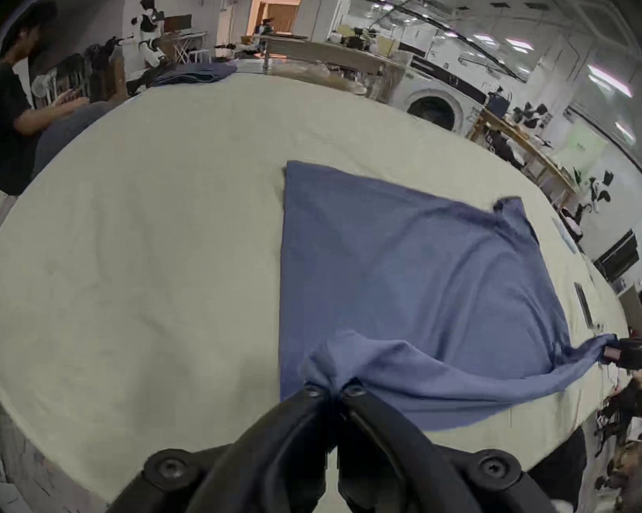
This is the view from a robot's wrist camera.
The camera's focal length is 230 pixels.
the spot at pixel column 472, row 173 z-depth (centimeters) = 58.5
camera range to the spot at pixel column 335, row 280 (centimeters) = 23.7
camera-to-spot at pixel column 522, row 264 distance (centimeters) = 36.7
